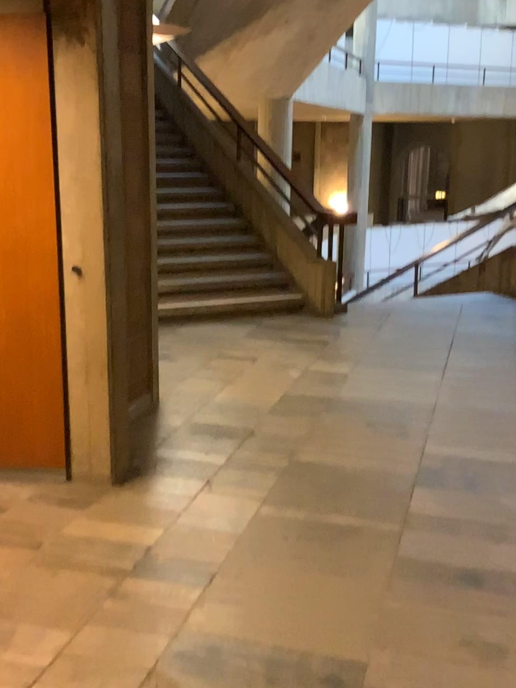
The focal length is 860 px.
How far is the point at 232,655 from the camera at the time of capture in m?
2.64

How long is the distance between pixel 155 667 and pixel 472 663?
0.95m

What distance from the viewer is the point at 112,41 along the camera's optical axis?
11.8 ft

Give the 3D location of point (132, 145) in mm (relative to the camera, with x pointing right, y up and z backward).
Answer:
(-550, 866, -3742)

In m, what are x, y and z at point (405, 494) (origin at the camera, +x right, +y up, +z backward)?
(0.66, -0.68, -3.90)

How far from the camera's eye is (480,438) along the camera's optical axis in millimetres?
4639

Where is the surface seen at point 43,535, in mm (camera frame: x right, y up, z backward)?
(-863, -769, -3437)

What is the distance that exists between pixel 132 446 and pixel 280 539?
93 centimetres

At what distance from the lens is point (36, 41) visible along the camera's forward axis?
11.4ft

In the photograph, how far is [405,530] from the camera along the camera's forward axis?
3536 mm

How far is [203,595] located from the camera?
2994 millimetres

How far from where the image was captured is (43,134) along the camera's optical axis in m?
3.56

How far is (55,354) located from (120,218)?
66 centimetres

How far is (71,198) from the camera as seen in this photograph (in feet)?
11.9

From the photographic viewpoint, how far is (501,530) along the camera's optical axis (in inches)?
139
